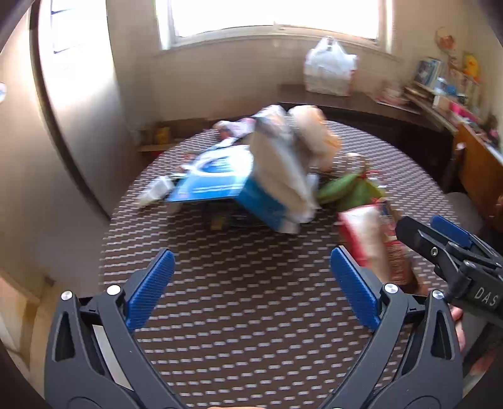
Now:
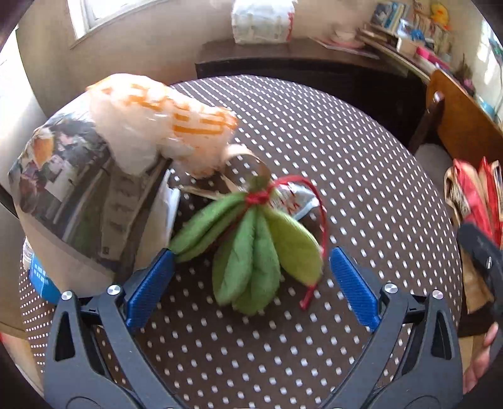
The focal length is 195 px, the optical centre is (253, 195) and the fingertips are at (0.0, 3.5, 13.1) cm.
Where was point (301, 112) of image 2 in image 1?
[352, 149]
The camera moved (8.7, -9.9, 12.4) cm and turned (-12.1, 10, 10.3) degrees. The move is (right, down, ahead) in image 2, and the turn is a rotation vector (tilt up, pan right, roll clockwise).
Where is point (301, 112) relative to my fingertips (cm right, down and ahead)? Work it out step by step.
In image 1: (352, 149)
Lens distortion: too large to triangulate
Depth by eye ≈ 21.5 cm
Right of the camera ≈ 5.8 cm
Down from the camera ≈ -10.0 cm
Offset = (right, down, depth) - fingertips = (5.8, -10.0, 21.5) - (0.0, 3.5, 13.1) = (5.8, -13.5, 8.4) cm
If I closed now, would that point be between the fingertips? no
